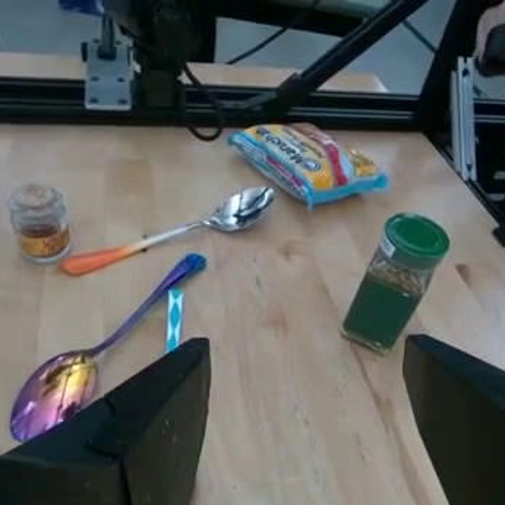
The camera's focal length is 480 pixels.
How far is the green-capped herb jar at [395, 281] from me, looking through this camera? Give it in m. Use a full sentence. From where the picture was taken, the green-capped herb jar at [395, 281] is about 0.32 m away.
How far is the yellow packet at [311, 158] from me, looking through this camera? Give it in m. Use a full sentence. From where the picture was taken, the yellow packet at [311, 158] is about 0.48 m away.
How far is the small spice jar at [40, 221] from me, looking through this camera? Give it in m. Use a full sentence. From where the picture was taken, the small spice jar at [40, 221] is about 0.36 m away.
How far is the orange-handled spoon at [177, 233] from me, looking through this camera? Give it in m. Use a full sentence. From where the picture was taken, the orange-handled spoon at [177, 233] is about 0.43 m away.
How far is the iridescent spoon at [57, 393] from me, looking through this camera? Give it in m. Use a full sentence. From where the picture was taken, the iridescent spoon at [57, 393] is about 0.30 m away.
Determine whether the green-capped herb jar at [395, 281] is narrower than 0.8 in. no
